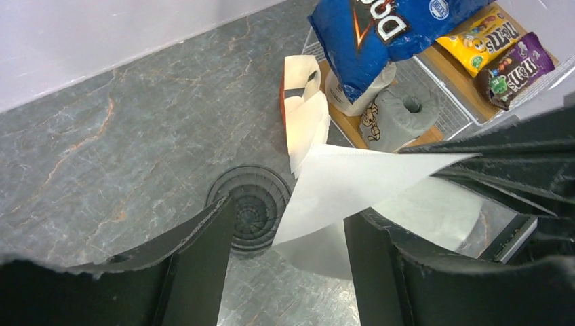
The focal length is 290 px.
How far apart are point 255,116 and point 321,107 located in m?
0.15

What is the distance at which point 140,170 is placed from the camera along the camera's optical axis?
502 mm

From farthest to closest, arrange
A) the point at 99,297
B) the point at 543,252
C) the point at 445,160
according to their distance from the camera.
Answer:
the point at 543,252
the point at 445,160
the point at 99,297

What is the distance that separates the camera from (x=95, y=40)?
49.9 centimetres

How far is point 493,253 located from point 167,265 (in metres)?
0.69

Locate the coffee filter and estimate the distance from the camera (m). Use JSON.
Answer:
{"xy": [353, 184], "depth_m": 0.163}

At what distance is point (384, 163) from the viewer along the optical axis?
0.17 meters

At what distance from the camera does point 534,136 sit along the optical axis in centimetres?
12.1

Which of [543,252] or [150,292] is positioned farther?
[543,252]

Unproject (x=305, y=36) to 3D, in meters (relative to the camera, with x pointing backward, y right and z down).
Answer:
(-0.680, 0.031, -0.296)

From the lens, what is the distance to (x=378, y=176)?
0.16m

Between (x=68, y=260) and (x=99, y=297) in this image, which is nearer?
(x=99, y=297)

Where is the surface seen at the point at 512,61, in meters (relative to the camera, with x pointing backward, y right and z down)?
(-0.363, 0.276, -0.128)

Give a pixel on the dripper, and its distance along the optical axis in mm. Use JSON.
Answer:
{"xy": [253, 207], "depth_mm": 404}

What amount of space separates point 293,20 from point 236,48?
0.17 meters

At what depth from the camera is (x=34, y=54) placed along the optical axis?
0.46m

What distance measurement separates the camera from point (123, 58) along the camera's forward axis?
56.2 centimetres

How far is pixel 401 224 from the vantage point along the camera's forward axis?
0.565 ft

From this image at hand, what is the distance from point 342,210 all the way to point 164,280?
100 mm
